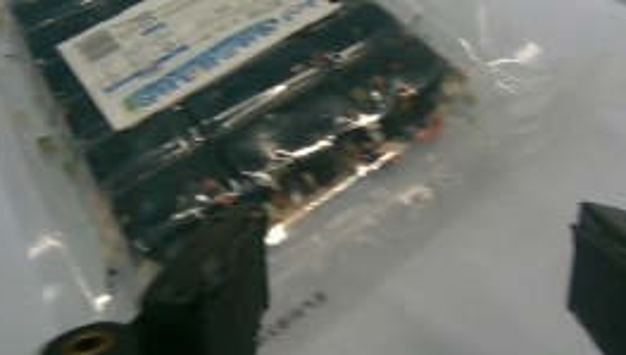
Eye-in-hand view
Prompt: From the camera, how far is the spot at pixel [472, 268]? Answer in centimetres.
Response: 15.9 centimetres

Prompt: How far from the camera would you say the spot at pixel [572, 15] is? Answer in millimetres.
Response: 213 millimetres

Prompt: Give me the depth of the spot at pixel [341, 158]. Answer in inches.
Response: 6.9 inches

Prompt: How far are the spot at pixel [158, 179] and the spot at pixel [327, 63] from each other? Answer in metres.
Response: 0.072 metres

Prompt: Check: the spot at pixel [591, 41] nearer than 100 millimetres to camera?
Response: No

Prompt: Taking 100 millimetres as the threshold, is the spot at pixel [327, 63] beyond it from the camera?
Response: Yes

